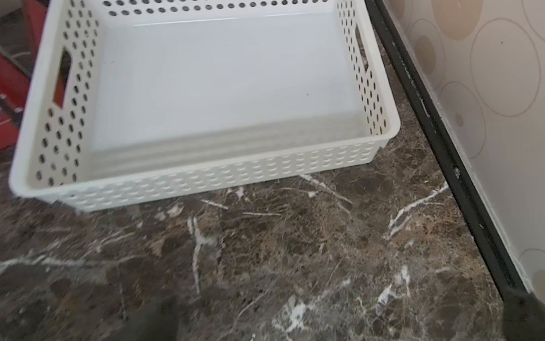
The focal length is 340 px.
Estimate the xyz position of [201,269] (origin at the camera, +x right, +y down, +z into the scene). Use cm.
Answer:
(-6.5, 8.9, 37.7)

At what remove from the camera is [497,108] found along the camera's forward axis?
1.160 ft

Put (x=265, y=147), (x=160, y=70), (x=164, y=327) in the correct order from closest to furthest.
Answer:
(x=164, y=327), (x=265, y=147), (x=160, y=70)

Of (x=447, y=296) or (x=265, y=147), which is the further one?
(x=265, y=147)

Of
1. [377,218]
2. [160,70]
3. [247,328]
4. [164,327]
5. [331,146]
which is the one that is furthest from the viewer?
[160,70]

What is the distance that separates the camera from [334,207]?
38.7 cm

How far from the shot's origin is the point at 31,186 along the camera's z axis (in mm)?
335

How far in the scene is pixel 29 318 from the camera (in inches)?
14.74

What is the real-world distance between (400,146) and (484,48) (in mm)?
148

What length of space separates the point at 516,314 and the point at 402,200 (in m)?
0.31

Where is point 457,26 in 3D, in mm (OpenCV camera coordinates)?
(235, -170, 382)

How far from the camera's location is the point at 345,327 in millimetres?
347

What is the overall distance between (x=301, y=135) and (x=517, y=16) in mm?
266

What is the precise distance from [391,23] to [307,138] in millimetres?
253

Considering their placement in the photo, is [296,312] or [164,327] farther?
[296,312]

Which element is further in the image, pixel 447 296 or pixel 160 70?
pixel 160 70

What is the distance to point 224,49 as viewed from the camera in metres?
0.47

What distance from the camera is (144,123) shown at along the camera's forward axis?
0.43 m

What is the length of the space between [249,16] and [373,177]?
0.28 meters

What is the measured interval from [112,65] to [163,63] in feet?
0.19

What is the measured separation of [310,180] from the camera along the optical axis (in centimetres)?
39.9

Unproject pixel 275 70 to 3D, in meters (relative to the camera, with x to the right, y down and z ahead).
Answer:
(0.006, -0.124, 0.450)

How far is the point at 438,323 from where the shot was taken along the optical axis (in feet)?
1.11
